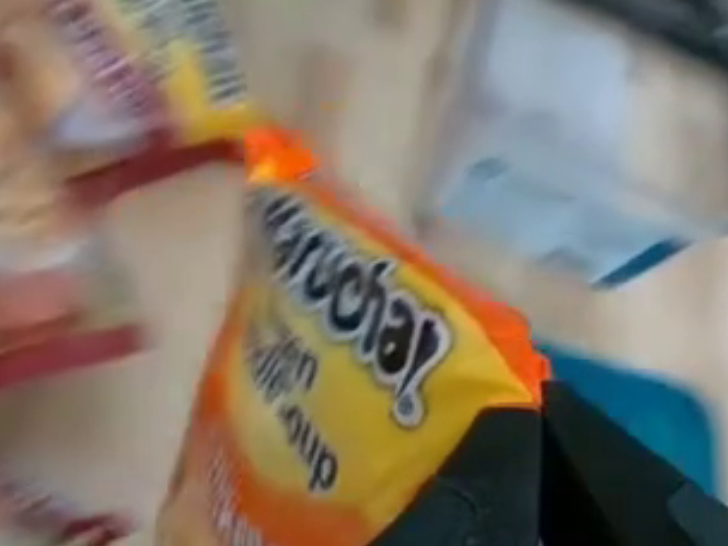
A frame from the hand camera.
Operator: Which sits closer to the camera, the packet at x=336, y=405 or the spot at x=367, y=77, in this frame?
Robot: The packet at x=336, y=405
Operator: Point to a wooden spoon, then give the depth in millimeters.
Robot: Not visible
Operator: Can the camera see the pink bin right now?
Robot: Nope
